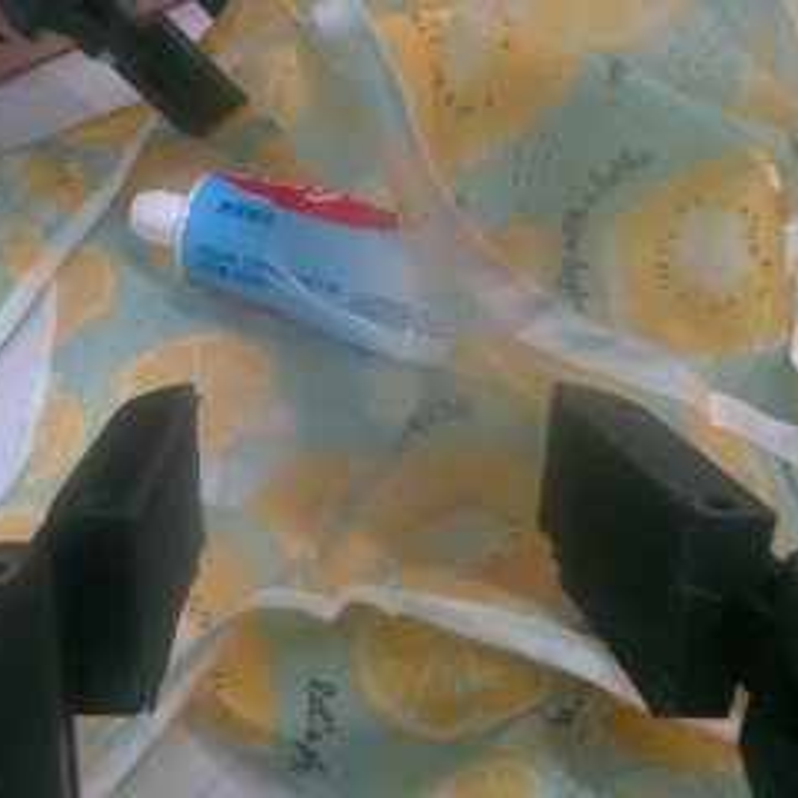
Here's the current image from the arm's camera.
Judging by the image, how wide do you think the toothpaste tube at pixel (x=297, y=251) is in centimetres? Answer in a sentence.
From the image, the width of the toothpaste tube at pixel (x=297, y=251) is estimated at 3.5 cm.
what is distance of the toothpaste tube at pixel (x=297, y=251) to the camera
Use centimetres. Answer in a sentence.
Looking through the camera, the toothpaste tube at pixel (x=297, y=251) is about 20.1 cm away.
